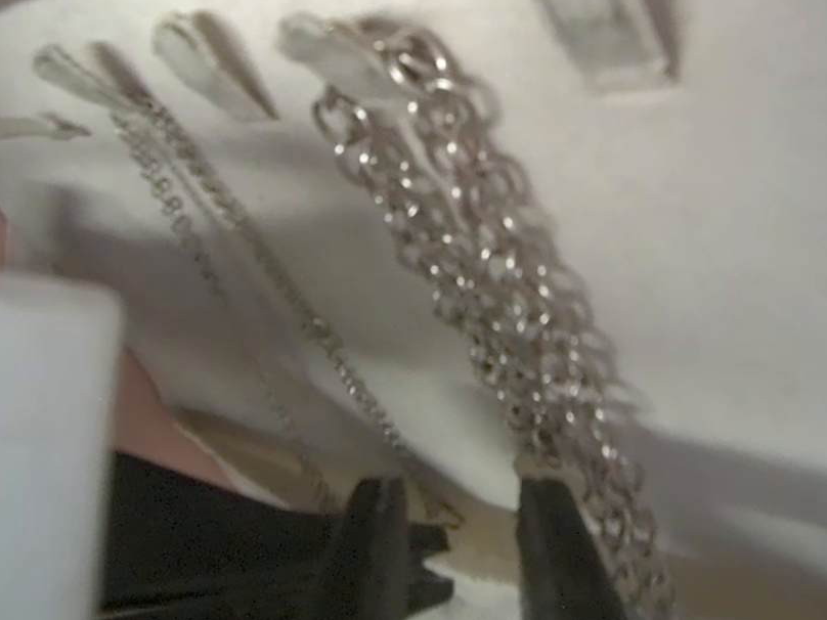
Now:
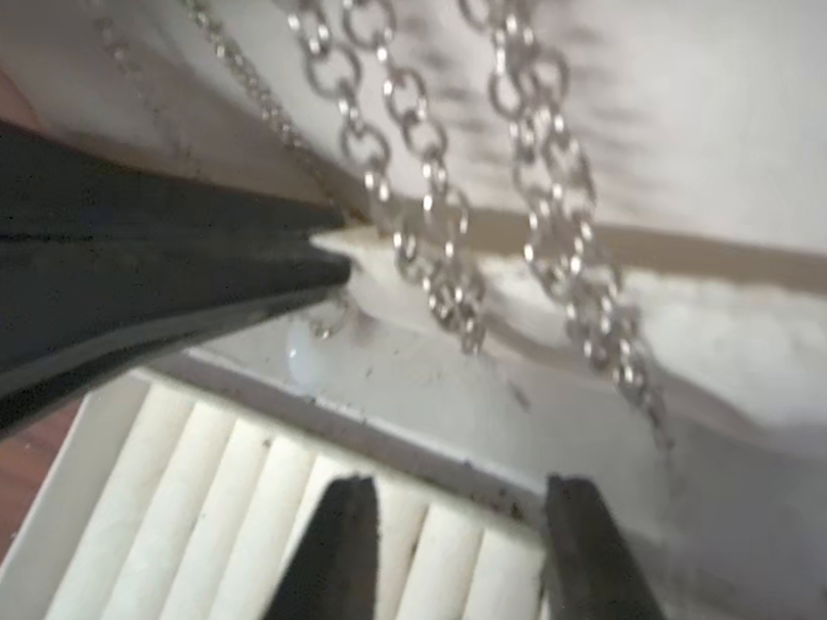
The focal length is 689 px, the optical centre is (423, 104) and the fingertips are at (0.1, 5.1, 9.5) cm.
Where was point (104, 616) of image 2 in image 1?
out of view
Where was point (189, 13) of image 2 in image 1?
[331, 362]
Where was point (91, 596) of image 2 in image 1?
out of view
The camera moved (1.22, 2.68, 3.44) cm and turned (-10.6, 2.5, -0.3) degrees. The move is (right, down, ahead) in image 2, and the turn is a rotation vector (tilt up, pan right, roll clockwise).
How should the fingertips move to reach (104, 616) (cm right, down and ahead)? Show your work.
Same point in image 1: out of view, so can't triangulate
Depth ≈ 15.2 cm
Right of the camera ≈ -7.1 cm
Down from the camera ≈ 10.6 cm
From the fingertips = (right, down, depth) - fingertips = (-7.1, 10.6, 15.2) - (0.1, 5.1, 9.5) = (-7.2, 5.5, 5.7) cm
If I closed now, would that point be between the fingertips? no
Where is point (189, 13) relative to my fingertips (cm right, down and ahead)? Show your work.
Same point in image 1: (331, 362)
Lens distortion: small, but non-square pixels can throw off triangulation
Depth ≈ 10.7 cm
Right of the camera = (x - centre x) × depth / focal length = (189 - 423) × 10.7 / 689 = -3.6 cm
Down from the camera = (y - centre y) × depth / focal length = (13 - 104) × 10.7 / 689 = -1.4 cm
From the fingertips = (right, down, depth) - fingertips = (-3.6, -1.4, 10.7) - (0.1, 5.1, 9.5) = (-3.7, -6.5, 1.2) cm
If I closed now, would that point be between the fingertips? no
